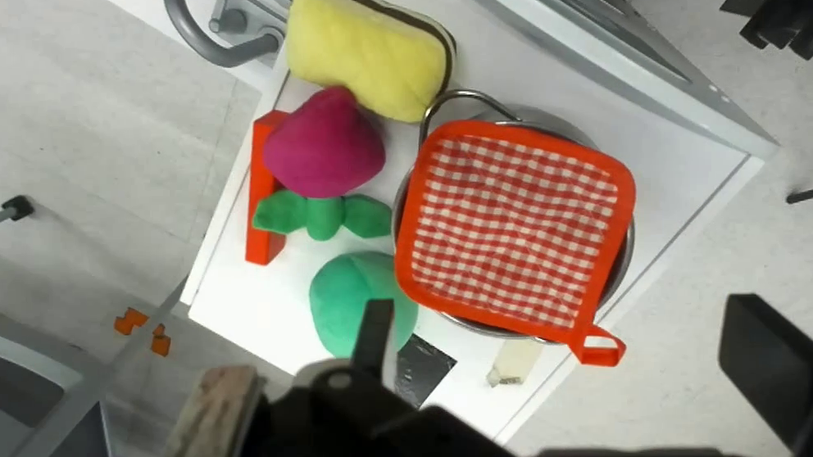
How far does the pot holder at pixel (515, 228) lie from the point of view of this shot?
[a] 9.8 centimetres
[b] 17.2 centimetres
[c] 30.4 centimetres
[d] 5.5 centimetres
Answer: [c] 30.4 centimetres
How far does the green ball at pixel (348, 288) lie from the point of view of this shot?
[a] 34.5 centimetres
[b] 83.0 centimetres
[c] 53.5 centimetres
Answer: [a] 34.5 centimetres
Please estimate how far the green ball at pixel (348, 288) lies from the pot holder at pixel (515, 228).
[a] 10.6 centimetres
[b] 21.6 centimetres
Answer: [a] 10.6 centimetres
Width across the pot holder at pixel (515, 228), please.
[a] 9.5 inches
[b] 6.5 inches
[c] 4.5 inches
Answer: [c] 4.5 inches
